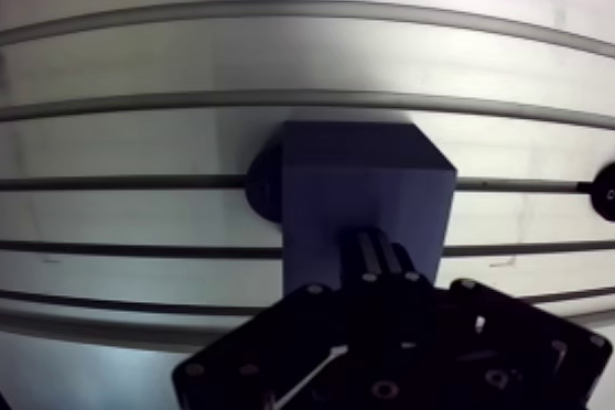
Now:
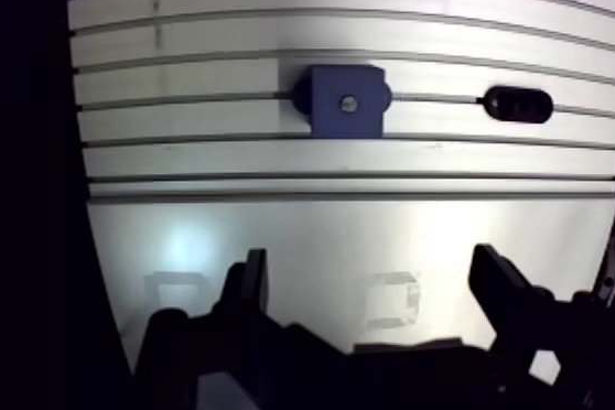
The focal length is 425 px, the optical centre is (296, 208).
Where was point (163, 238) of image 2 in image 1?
[67, 376]
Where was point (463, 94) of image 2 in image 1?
[560, 178]
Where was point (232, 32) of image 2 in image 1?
[123, 56]
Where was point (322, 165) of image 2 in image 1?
hidden
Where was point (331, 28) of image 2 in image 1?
[328, 44]
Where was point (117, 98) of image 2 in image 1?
out of view
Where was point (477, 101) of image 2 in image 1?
[580, 189]
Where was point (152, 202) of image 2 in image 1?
[40, 333]
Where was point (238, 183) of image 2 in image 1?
[163, 317]
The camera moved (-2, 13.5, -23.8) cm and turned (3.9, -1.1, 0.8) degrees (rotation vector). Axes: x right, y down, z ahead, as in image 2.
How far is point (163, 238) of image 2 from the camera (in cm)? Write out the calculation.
Match in image 1: (67, 376)
Lens distortion: too large to triangulate
Depth ≈ 54.7 cm
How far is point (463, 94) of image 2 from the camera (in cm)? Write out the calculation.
Match in image 1: (560, 178)
Lens distortion: too large to triangulate
Depth ≈ 48.5 cm
